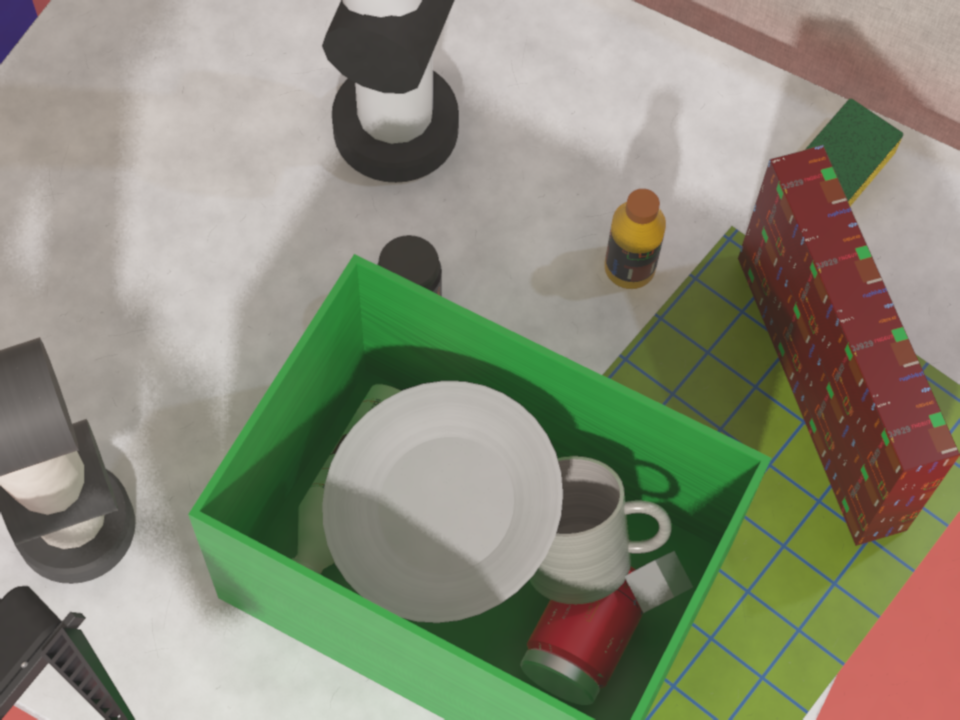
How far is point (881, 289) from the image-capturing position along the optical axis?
5.141ft

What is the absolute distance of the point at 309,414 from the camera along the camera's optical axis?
1614mm

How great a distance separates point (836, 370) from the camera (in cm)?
159.4

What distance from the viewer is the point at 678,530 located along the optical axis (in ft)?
5.481

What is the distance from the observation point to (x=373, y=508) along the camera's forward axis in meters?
1.540

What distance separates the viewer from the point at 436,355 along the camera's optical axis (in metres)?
1.615

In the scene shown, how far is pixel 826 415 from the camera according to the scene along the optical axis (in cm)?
165.2

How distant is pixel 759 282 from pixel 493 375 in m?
0.306

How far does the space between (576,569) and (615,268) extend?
35.2cm

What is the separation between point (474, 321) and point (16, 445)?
0.425 meters

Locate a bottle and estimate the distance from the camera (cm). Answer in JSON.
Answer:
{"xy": [635, 240], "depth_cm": 169.2}

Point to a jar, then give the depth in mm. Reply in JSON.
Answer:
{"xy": [581, 644], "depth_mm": 1547}

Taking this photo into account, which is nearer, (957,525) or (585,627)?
(585,627)

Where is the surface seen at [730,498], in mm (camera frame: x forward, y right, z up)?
(1560, 211, -117)

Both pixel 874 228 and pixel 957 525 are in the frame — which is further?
pixel 957 525

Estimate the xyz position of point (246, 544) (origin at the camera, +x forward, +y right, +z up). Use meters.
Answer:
(1.429, -0.180, -0.142)

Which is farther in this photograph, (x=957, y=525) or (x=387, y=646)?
(x=957, y=525)

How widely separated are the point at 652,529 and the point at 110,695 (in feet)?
1.868

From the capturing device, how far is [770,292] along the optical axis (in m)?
1.716
